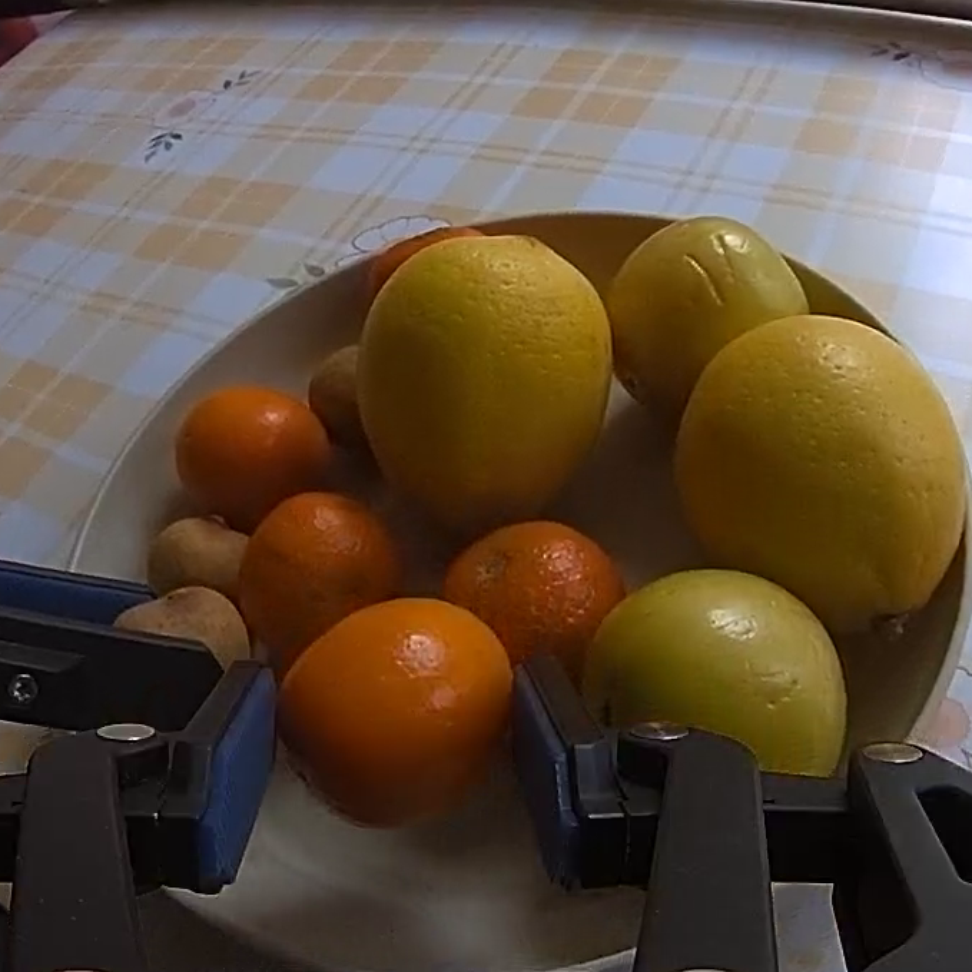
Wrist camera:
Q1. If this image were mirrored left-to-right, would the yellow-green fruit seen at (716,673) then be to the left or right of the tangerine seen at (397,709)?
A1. Left

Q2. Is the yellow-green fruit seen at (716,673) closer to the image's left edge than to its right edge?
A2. No

